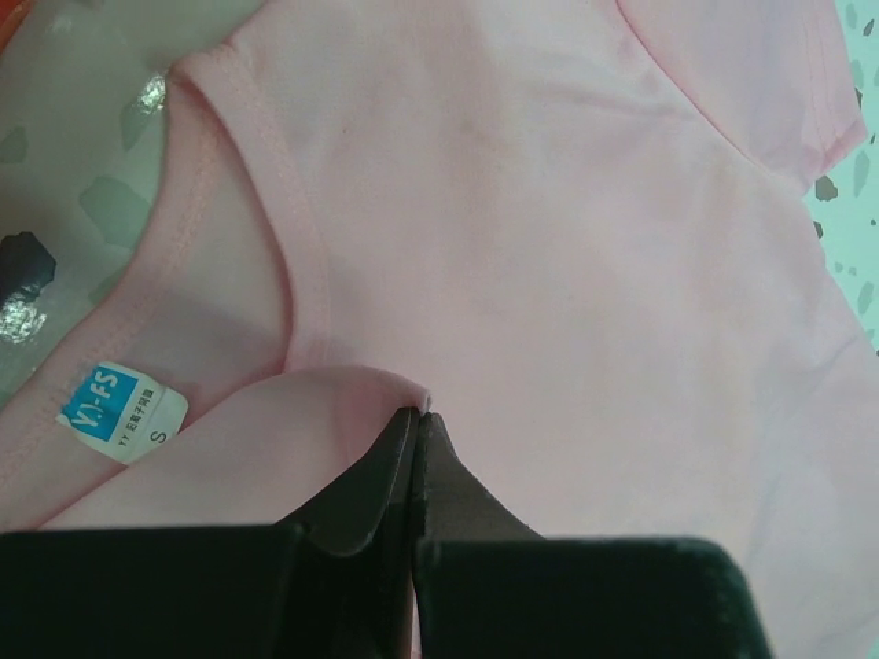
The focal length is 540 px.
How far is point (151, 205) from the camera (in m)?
0.145
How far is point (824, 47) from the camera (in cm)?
23.9
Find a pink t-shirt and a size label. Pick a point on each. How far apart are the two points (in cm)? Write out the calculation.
Pink t-shirt: at (526, 206), depth ≈ 19.5 cm
Size label: at (120, 412), depth ≈ 14.4 cm
Gap in the image plane ≈ 13.6 cm
Depth gap = 19.5 − 14.4 = 5.1 cm
Straight-line distance = √(gap in the image plane² + depth gap²) = √(13.6² + 5.1²) = 14.5 cm
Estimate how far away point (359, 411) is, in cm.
16.5
